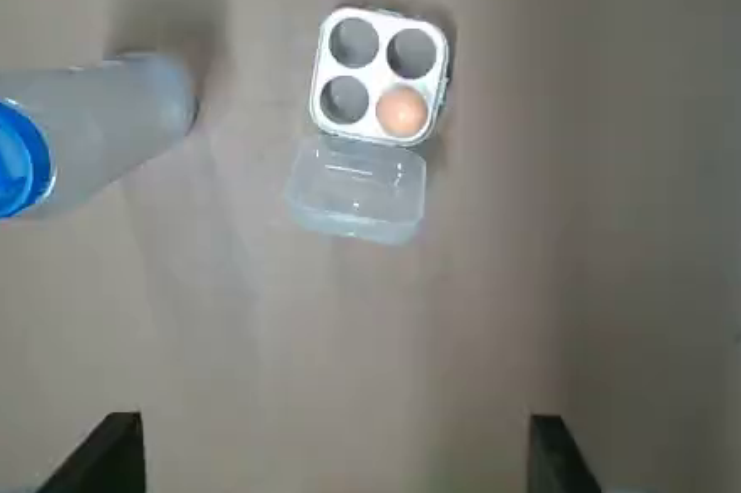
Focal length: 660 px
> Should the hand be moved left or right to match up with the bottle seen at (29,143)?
left
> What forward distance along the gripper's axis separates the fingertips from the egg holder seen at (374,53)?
about 40.7 cm
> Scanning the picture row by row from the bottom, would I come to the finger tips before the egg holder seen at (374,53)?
yes
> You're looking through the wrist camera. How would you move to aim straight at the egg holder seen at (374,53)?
0.1 cm right, 13.3 cm up
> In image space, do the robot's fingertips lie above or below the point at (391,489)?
above
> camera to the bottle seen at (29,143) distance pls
about 34.6 cm
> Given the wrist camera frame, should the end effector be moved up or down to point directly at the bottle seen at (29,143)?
up
